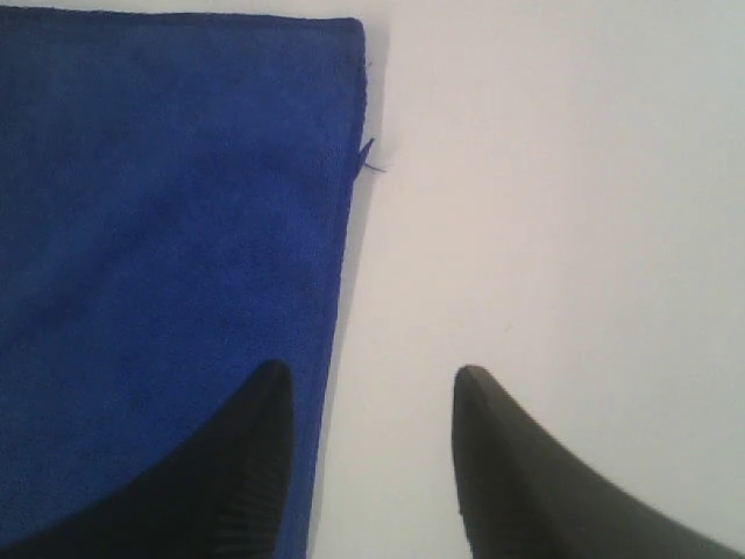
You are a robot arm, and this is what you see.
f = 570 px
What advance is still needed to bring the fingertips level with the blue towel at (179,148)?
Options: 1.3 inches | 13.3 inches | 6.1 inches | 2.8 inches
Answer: 6.1 inches
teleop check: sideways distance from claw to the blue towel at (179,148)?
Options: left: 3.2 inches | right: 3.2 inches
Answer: left: 3.2 inches
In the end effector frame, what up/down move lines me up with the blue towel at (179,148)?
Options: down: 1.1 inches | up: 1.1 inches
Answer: up: 1.1 inches
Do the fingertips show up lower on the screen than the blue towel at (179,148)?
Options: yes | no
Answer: yes
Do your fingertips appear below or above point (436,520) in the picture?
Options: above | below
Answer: above
